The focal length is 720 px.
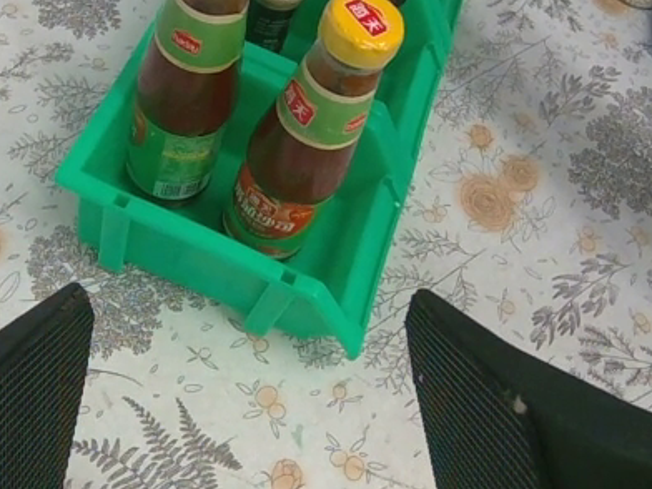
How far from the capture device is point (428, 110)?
0.48m

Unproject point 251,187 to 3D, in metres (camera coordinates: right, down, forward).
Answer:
(-0.039, -0.030, 0.365)

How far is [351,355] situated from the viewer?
0.39m

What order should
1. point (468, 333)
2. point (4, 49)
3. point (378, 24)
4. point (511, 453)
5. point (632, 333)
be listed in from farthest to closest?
point (632, 333)
point (4, 49)
point (378, 24)
point (468, 333)
point (511, 453)

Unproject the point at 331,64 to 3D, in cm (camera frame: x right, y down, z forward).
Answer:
(0.2, -7.3, 28.9)

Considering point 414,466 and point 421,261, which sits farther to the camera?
point 421,261

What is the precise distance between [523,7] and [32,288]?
462mm

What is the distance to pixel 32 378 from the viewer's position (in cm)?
10.7

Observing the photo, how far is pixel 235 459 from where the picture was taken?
1.245 feet

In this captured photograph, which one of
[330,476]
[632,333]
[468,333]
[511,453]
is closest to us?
[511,453]

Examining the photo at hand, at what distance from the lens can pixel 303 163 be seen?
336mm

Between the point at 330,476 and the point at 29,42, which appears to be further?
the point at 29,42

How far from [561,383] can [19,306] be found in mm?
342

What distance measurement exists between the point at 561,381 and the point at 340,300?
0.965 ft

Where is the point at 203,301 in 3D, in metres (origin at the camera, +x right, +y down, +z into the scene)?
(-0.072, 0.033, 0.411)

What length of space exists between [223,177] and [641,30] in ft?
1.39

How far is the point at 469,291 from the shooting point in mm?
471

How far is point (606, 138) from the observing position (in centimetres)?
57.3

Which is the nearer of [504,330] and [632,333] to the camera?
[504,330]

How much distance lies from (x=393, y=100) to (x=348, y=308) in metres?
0.17

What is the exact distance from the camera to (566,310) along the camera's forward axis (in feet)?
1.60

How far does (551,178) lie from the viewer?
1.763 feet

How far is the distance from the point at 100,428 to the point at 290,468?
0.10 meters
